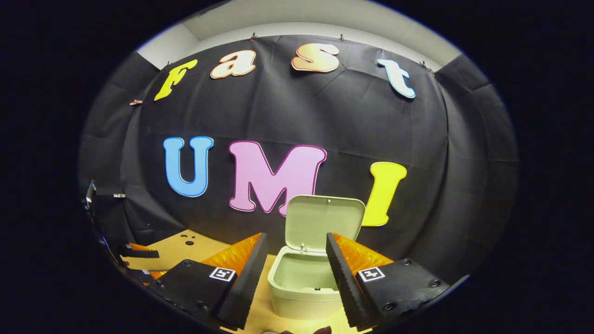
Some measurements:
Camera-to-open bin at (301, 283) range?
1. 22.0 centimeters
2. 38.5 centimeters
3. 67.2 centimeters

2

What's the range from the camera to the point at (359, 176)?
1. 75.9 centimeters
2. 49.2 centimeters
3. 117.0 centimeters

2

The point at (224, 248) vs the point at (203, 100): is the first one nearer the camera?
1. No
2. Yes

1

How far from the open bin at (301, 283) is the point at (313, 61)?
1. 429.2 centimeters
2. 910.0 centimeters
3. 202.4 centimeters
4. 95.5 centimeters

4

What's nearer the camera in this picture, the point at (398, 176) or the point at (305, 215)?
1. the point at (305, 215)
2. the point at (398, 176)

1

